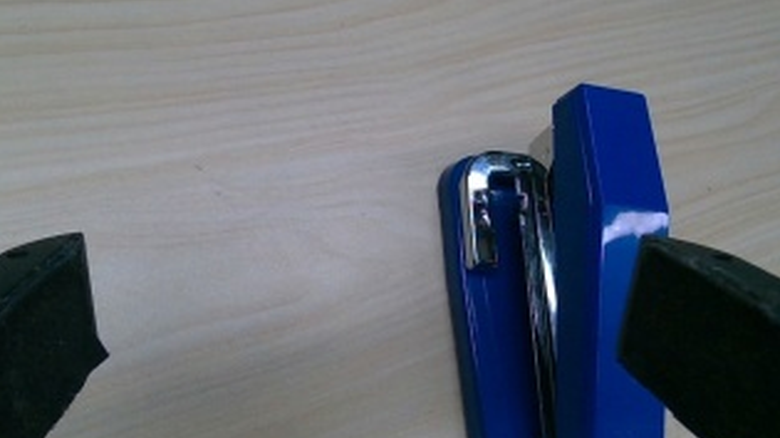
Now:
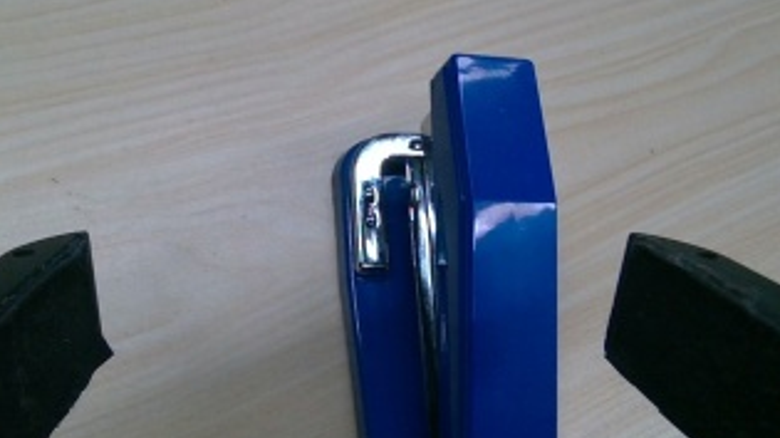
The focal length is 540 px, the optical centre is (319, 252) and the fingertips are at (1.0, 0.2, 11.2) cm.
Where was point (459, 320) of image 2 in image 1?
[583, 310]
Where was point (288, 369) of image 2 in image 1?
[403, 350]
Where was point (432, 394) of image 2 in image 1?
[543, 376]
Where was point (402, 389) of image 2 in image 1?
[510, 373]
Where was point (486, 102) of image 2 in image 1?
[609, 124]
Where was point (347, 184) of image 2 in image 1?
[457, 192]
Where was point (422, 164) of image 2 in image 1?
[529, 179]
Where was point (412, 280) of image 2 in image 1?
[523, 278]
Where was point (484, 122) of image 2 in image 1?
[608, 140]
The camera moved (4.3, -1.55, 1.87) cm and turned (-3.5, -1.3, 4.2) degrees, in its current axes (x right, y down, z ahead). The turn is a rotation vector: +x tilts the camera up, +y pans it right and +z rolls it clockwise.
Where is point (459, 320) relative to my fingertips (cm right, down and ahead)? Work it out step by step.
In image 1: (583, 310)
Lens distortion: small
With the camera's turn undone = (583, 310) rotated by (3.5, 1.3, -4.2) degrees = (600, 257)
Parallax in x = 600 − 459 = 141 px
Pixels from centre = 600 − 319 = 281 px
Depth = (focal length × move right − pixels from centre × move ahead) ÷ parallax = (540 × 4.3 − 281 × 1.87) ÷ 141 = (2322 − 525.47) ÷ 141 = 1796.53 ÷ 141 = 12.7 cm
Right of the camera = (x − centre x) × depth ÷ focal length = (459 − 319) × 12.7 ÷ 540 = 3.3 cm
Down from the camera = (y − centre y) × depth ÷ focal length = (320 − 252) × 12.7 ÷ 540 = 1.6 cm
Offset = (right, down, depth) − fingertips = (3.3, 1.6, 12.7) − (1.0, 0.2, 11.2) = (2.3, 1.4, 1.5) cm
Between the fingers? no
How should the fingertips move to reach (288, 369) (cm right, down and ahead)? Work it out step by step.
In image 1: (403, 350)
Lens distortion: small
With the camera's turn undone = (403, 350) rotated by (3.5, 1.3, -4.2) degrees = (421, 310)
Parallax in x = 421 − 288 = 133 px
Pixels from centre = 421 − 319 = 102 px
Depth = (focal length × move right − pixels from centre × move ahead) ÷ parallax = (540 × 4.3 − 102 × 1.87) ÷ 133 = (2322 − 190.74) ÷ 133 = 2131.26 ÷ 133 = 16.0 cm
Right of the camera = (x − centre x) × depth ÷ focal length = (288 − 319) × 16.0 ÷ 540 = -0.9 cm
Down from the camera = (y − centre y) × depth ÷ focal length = (369 − 252) × 16.0 ÷ 540 = 3.5 cm
Offset = (right, down, depth) − fingertips = (-0.9, 3.5, 16.0) − (1.0, 0.2, 11.2) = (-1.9, 3.3, 4.8) cm
Between the fingers? no
